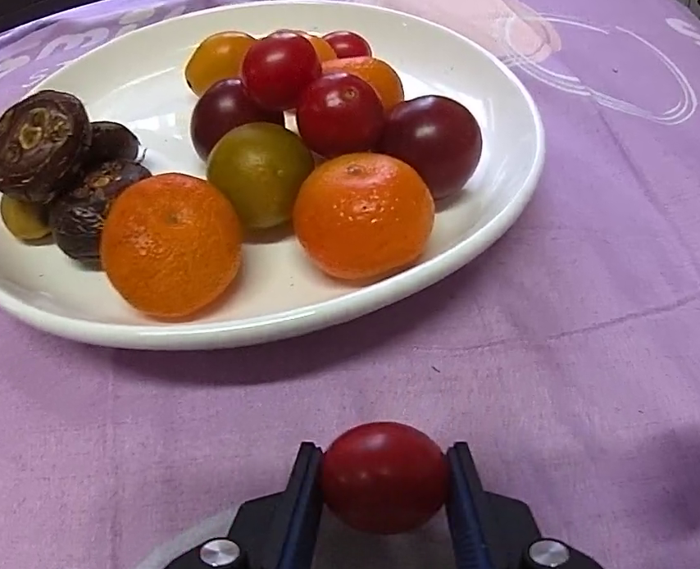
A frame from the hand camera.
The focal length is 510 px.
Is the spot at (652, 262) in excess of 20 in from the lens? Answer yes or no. no
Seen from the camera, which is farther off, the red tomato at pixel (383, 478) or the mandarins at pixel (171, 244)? the mandarins
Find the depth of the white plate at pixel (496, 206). 16.1 cm
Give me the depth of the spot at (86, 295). 16.2 cm
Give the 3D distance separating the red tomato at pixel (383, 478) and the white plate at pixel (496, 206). 9.9 cm
